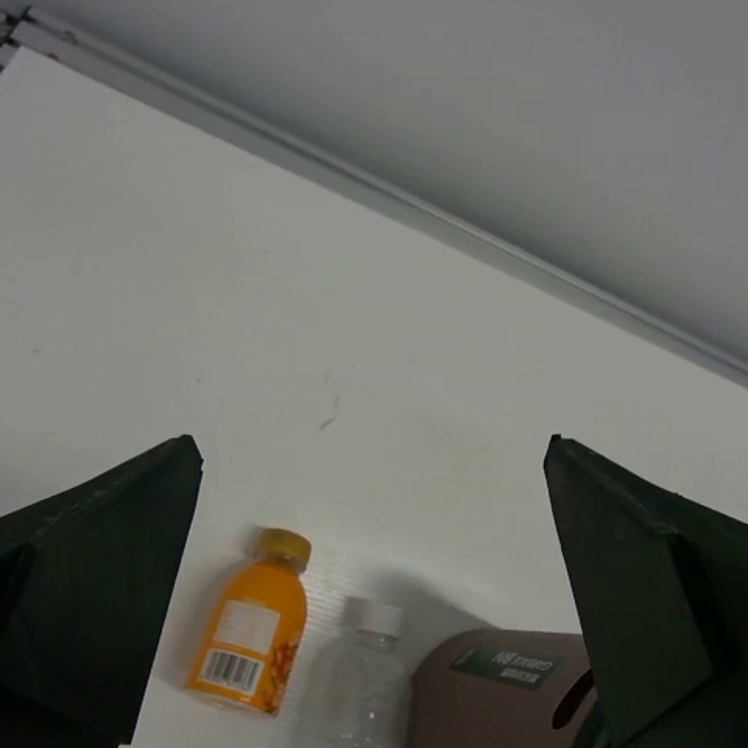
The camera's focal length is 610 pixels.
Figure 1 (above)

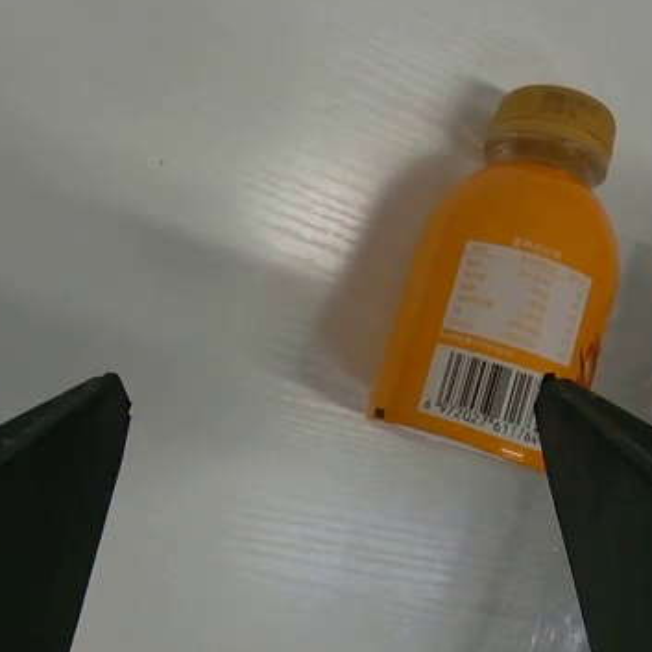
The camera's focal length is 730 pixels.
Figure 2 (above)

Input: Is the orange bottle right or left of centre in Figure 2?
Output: right
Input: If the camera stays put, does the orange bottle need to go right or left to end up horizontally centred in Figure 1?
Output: right
